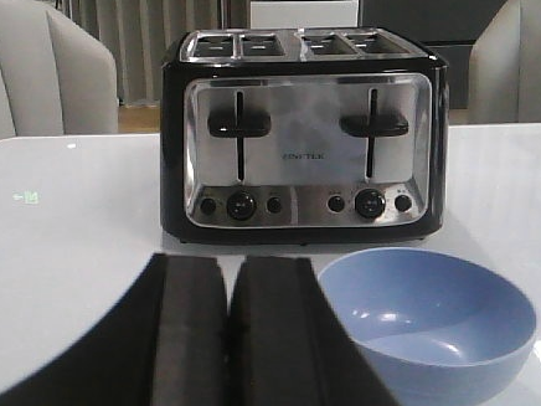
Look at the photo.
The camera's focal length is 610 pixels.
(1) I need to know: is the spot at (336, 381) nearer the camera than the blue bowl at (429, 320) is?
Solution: yes
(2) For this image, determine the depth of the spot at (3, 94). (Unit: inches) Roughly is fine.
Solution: 60 in
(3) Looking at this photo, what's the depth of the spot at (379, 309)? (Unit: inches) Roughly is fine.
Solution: 18 in
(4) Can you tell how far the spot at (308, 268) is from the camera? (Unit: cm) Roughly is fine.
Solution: 11 cm
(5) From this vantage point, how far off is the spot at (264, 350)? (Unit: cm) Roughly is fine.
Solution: 9 cm
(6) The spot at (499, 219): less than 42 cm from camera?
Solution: no
